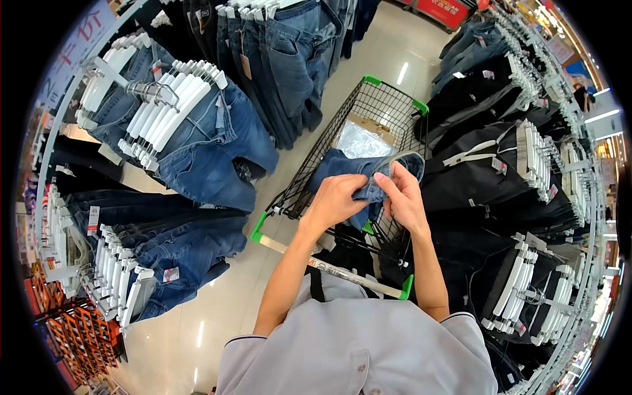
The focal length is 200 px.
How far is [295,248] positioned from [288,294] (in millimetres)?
99

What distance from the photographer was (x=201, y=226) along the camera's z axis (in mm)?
688

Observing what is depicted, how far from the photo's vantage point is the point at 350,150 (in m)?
1.064

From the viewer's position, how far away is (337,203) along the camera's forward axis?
0.352 m

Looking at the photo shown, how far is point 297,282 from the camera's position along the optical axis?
390 mm

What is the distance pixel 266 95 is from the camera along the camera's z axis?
844 millimetres

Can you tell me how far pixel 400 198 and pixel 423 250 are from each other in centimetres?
11.9

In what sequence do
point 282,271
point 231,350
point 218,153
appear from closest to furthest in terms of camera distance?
point 231,350, point 282,271, point 218,153

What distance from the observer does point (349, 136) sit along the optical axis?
3.439 ft

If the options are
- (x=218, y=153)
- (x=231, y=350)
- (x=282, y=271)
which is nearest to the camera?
(x=231, y=350)

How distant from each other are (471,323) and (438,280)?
12.5 centimetres

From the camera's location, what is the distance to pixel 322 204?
36.3cm

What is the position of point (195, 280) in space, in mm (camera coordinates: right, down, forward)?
(-524, 281, 651)

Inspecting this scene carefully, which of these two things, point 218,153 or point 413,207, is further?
point 218,153

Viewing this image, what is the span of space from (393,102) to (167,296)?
4.406 feet

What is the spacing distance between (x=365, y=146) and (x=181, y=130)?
2.936 feet

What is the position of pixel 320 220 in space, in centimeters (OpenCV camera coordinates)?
(-0.9, 1.8, 36.4)

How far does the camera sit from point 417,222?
0.316 m

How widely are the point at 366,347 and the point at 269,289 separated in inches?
8.72

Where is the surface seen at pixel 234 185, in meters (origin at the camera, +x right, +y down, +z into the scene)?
(-0.438, -0.120, 0.889)

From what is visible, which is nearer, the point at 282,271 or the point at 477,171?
the point at 282,271

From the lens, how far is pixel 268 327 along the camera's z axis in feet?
1.120
